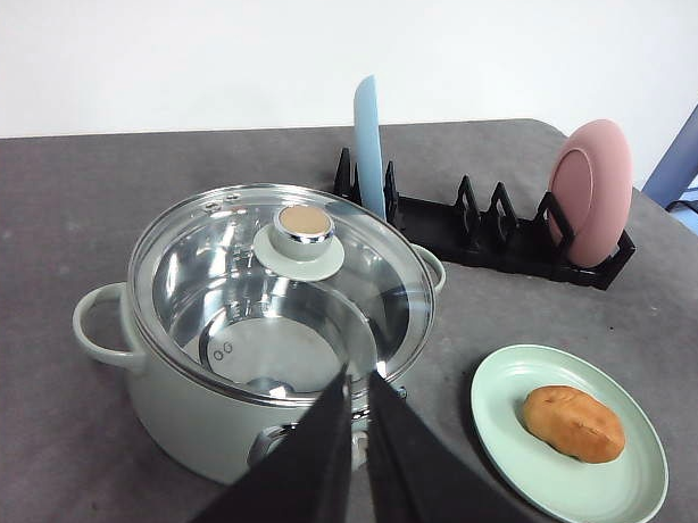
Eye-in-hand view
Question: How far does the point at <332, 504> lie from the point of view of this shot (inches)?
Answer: Maybe 3.4 inches.

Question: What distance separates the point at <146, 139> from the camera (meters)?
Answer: The depth is 0.779 meters.

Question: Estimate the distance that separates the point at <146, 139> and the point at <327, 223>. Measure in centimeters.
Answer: ~50.8 centimeters

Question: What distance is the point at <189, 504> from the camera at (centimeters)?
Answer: The point at <189, 504> sits about 40.9 centimeters away.

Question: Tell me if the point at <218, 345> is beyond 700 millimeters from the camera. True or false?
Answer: false

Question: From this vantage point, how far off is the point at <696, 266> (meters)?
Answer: Looks like 0.850 meters.

